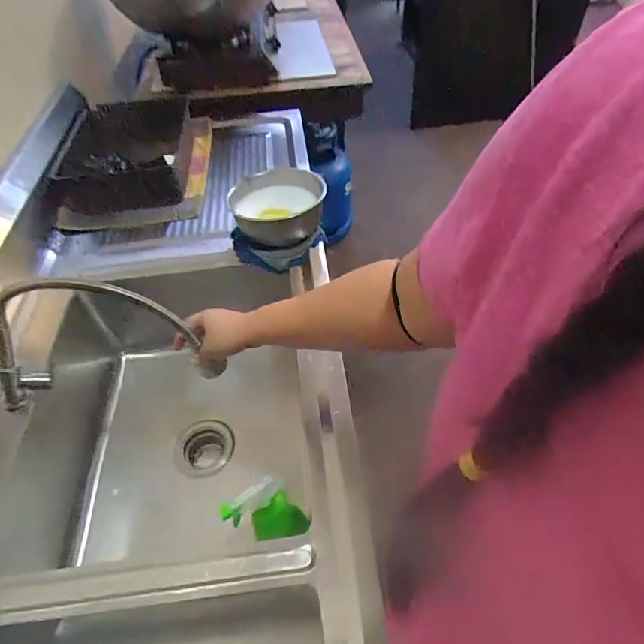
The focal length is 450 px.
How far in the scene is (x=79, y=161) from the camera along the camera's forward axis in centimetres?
98.1

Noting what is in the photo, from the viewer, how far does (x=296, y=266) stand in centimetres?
88.8

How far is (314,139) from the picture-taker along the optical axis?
1688 mm

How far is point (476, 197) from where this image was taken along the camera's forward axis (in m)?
0.246

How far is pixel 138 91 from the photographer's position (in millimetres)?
1695

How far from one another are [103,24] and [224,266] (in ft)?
3.682

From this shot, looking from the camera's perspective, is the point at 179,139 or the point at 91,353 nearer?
the point at 91,353

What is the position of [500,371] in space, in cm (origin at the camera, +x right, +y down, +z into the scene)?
(8.3, 2.3, 20.9)

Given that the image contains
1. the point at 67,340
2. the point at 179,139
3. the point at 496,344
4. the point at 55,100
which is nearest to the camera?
the point at 496,344

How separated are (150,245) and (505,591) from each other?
92.5 centimetres

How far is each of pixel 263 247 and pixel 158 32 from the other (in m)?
1.001

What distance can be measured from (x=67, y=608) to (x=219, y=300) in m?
0.556

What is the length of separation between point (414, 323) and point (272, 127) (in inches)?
39.25

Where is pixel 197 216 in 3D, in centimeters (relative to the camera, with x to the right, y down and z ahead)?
(-27.2, -22.9, 97.2)

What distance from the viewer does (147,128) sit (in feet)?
3.982

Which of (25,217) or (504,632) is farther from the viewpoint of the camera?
(25,217)

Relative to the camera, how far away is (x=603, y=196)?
172mm

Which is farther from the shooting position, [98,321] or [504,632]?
[98,321]

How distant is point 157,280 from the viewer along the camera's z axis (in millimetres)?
839

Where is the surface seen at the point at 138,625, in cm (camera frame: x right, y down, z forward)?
(-23.9, 39.6, 58.3)

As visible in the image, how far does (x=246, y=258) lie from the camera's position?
85.2 cm

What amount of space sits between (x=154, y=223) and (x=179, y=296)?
203 mm

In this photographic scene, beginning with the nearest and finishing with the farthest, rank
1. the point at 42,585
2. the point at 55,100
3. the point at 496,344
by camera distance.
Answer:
the point at 496,344
the point at 42,585
the point at 55,100
